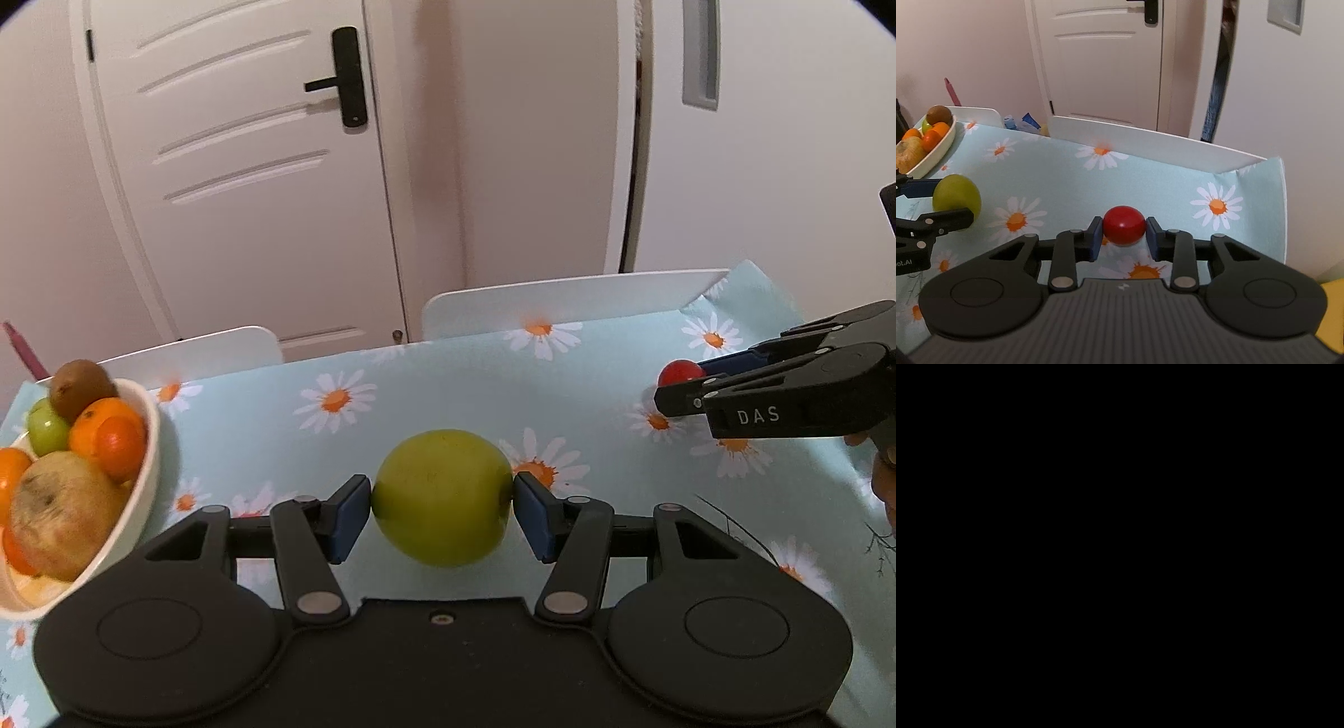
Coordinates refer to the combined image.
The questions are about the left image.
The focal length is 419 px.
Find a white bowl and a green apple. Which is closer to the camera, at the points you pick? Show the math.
White bowl: pixel (151, 458), depth: about 18.9 cm
Green apple: pixel (443, 496), depth: about 13.2 cm
Comparison: 13.2 < 18.9
Closer to the camera: green apple
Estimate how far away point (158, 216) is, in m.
0.92
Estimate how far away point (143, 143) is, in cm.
77.1
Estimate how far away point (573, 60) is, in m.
0.29
